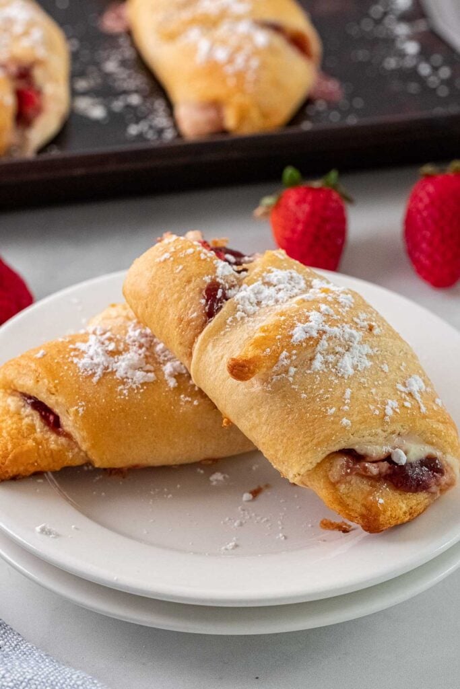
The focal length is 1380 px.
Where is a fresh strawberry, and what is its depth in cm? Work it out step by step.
Position in the image: (308, 219)
Edges: (289, 167), (329, 268)
Size in the image = √((329 − 289)² + (268 − 167)²) = 109 px
Physical size ≈ 4.2 cm
Distance = focal length × physical size ÷ size in the image = 1380 × 4.2 ÷ 109 = 53.2 cm
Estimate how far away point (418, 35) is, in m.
0.689
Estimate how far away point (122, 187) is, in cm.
58.0
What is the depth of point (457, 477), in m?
0.383
